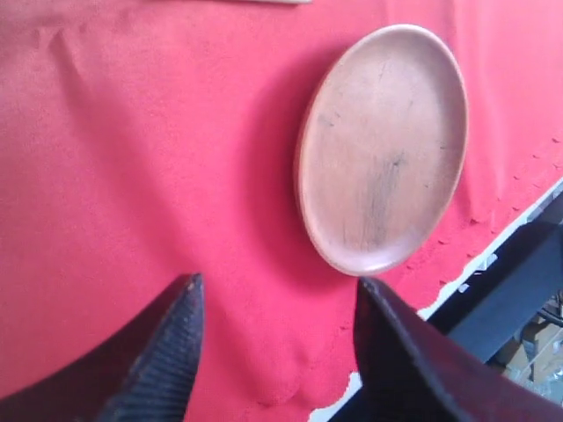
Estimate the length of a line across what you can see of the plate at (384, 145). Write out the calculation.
Real size ≈ 14.8 cm
Edges: (341, 271), (422, 28)
Apparent size = √((422 − 341)² + (271 − 28)²) = 256 px
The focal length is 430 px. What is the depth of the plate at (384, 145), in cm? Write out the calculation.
Depth = focal length × real size / apparent size = 430 × 14.8 / 256 = 24.9 cm
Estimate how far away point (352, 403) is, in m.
0.319
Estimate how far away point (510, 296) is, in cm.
48.8
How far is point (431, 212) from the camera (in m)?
0.309
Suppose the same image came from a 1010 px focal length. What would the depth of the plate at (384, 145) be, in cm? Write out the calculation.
Depth = focal length × real size / apparent size = 1010 × 14.8 / 256 = 58.4 cm
